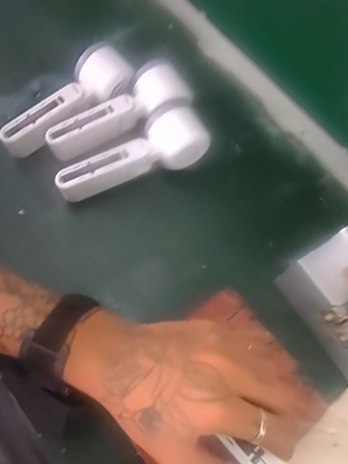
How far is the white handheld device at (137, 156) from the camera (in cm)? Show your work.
Endpoints: (66, 200), (203, 124)
Real span ≈ 17.0 cm
Apparent span = √((203 - 66)² + (200 - 124)²) = 157 px
Focal length ≈ 380 px
Distance from the camera = focal length · real span / apparent span = 380 · 17.0 / 157 = 41.1 cm
